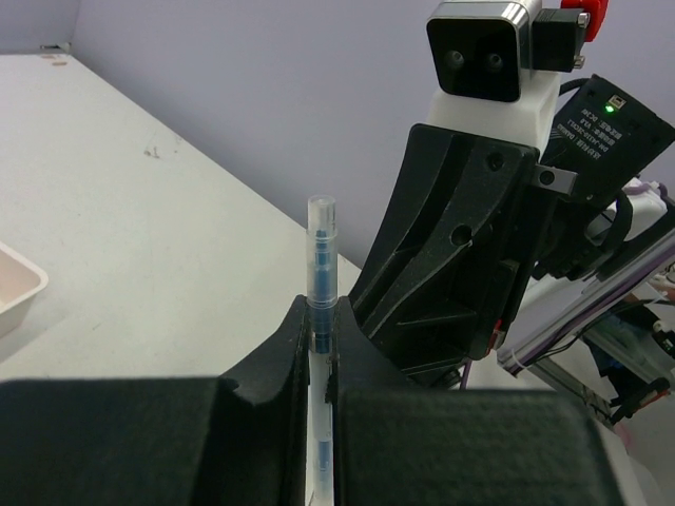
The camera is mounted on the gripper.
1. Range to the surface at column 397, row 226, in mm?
Approximately 182 millimeters.
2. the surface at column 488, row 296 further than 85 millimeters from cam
Yes.
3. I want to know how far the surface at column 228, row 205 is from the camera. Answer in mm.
Approximately 672 millimeters.
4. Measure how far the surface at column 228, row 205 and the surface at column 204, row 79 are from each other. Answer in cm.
Approximately 24.7 centimeters.
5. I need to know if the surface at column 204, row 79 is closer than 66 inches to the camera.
Yes.
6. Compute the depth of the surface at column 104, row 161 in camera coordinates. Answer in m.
Approximately 0.577 meters.
